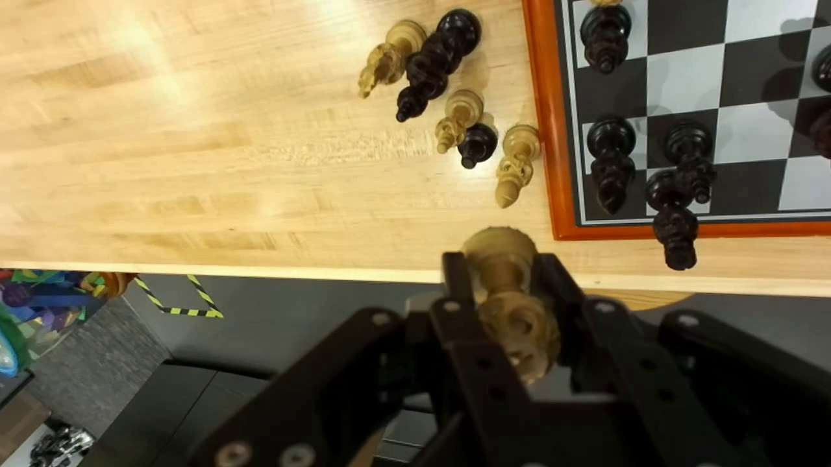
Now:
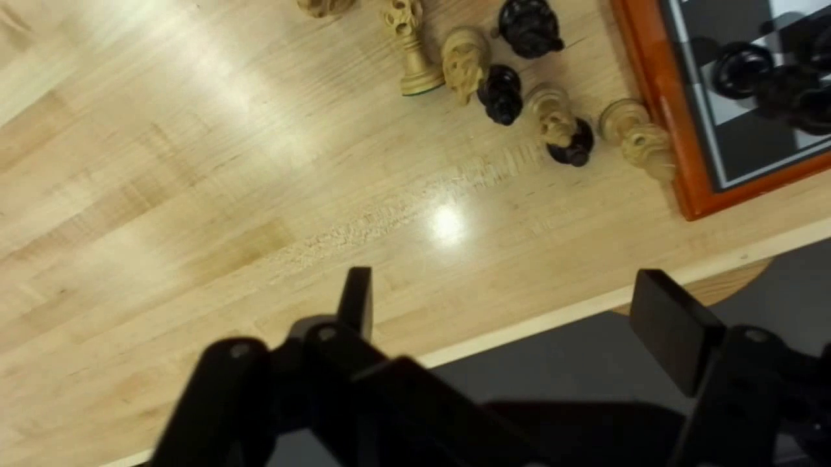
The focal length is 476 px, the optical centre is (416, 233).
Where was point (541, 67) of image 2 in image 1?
[466, 76]
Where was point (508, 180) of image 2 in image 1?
[425, 157]
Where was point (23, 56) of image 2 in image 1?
out of view
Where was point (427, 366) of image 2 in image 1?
[338, 277]
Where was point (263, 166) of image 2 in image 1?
[235, 76]
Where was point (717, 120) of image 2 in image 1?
[586, 170]
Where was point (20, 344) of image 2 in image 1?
[28, 147]
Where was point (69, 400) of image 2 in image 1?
[59, 204]
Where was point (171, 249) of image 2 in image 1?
[154, 116]
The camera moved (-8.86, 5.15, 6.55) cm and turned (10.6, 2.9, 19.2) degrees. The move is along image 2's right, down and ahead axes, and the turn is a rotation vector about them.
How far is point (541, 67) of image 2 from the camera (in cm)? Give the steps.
In image 1: (466, 76)
Lens distortion: small
With the camera's turn undone = (466, 76) rotated by (-10.6, -2.9, -19.2) degrees = (403, 164)
Shift in x = 403 - 541 = -138 px
Pixels from centre = 403 - 416 = -13 px
Depth = (focal length * move right - pixels from centre * move ahead) / shift = (476 * (-8.86) - (-13) * 6.55) / (-138) = (-4217.36 - (-85.15)) / (-138) = -4132.21 / (-138) = 29.9 cm
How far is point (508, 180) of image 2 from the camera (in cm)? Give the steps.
In image 1: (425, 157)
Lens distortion: small
With the camera's turn undone = (425, 157) rotated by (-10.6, -2.9, -19.2) degrees = (391, 249)
Shift in x = 391 - 508 = -117 px
Pixels from centre = 391 - 416 = -25 px
Depth = (focal length * move right - pixels from centre * move ahead) / shift = (476 * (-8.86) - (-25) * 6.55) / (-117) = (-4217.36 - (-163.75)) / (-117) = -4053.61 / (-117) = 34.6 cm
